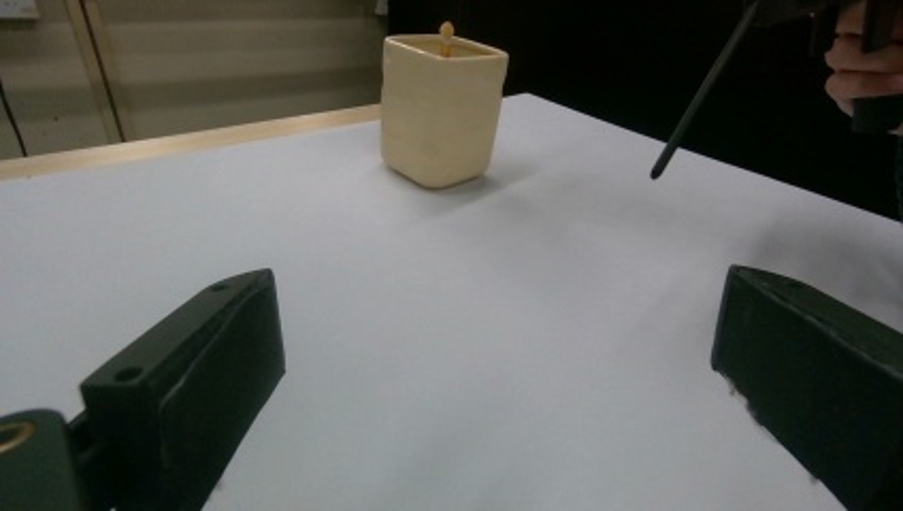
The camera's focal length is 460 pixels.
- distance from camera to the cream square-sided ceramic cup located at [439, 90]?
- 13.6 inches
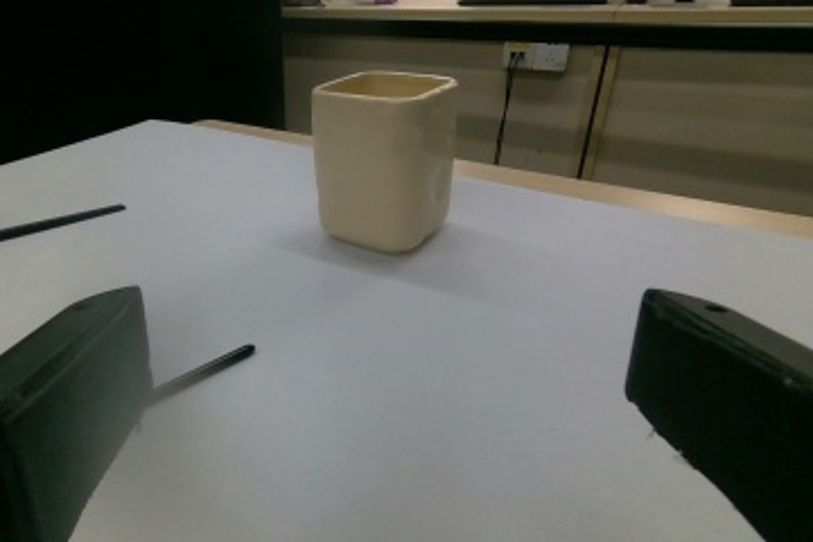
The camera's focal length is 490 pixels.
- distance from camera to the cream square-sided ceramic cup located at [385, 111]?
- 11.6 inches
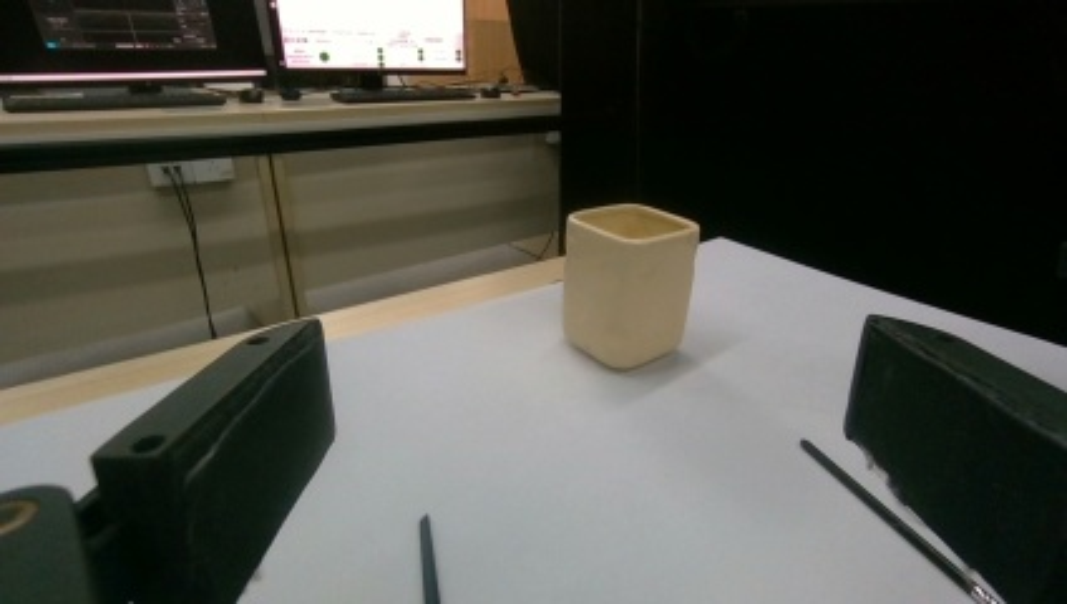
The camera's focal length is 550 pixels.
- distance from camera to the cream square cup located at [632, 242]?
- 14.9 inches
